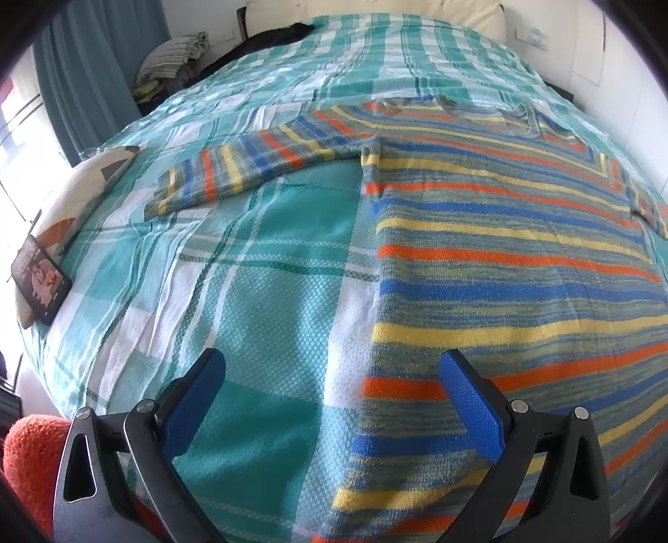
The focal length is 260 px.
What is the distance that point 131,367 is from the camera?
126mm

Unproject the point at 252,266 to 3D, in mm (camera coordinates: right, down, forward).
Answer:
(-52, -7, 163)

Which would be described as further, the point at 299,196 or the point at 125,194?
the point at 125,194

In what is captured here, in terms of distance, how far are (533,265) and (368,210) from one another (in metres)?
0.126

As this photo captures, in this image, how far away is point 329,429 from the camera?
0.350ft

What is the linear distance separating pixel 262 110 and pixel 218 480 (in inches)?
16.08

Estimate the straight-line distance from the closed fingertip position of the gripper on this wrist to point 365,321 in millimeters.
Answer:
22

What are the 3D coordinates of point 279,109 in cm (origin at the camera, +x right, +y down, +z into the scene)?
(-7.4, -23.7, 30.3)

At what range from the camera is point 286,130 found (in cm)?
27.2

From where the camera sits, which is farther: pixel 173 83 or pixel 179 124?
pixel 173 83

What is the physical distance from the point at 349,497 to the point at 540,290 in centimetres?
15.4

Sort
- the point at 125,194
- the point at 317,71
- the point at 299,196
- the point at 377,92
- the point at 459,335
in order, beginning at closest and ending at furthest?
the point at 459,335 → the point at 299,196 → the point at 125,194 → the point at 377,92 → the point at 317,71

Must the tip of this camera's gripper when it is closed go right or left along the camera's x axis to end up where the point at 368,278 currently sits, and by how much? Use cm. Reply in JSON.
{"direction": "right", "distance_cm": 2.2}

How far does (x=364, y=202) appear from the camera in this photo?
19.1cm

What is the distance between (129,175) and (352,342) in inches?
17.62

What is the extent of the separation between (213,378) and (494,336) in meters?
0.135

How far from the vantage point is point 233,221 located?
0.628 ft

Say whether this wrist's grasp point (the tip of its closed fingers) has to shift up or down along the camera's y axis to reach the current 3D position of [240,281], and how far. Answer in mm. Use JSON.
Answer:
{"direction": "up", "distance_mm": 32}

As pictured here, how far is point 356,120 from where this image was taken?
269mm

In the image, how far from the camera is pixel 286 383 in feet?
0.398

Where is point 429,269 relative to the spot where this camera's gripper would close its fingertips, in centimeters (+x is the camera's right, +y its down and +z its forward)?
(5.7, -3.9, 1.1)

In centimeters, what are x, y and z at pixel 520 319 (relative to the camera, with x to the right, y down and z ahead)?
(10.6, 2.4, 11.4)

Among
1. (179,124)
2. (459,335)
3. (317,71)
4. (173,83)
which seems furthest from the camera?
(173,83)

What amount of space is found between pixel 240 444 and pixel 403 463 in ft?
0.258

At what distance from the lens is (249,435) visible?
10.7 centimetres

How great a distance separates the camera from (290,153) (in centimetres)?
23.1

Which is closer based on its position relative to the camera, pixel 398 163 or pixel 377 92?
pixel 398 163
